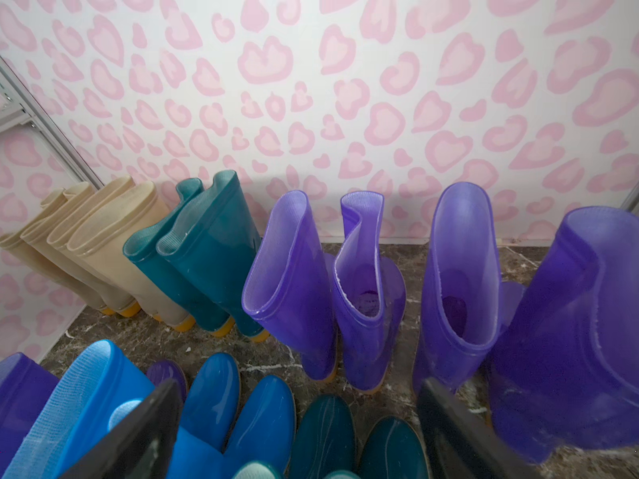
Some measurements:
- depth to the spot at x=250, y=54: 452 mm
- lens-to-spot at x=498, y=50 distance: 400 mm
- the spot at x=442, y=40 vs the spot at x=378, y=146 farther: the spot at x=378, y=146
- viewer distance to the spot at x=215, y=294: 387 mm
- estimated depth of the spot at x=68, y=449: 170 mm
- the spot at x=288, y=42 distance from lens: 433 mm
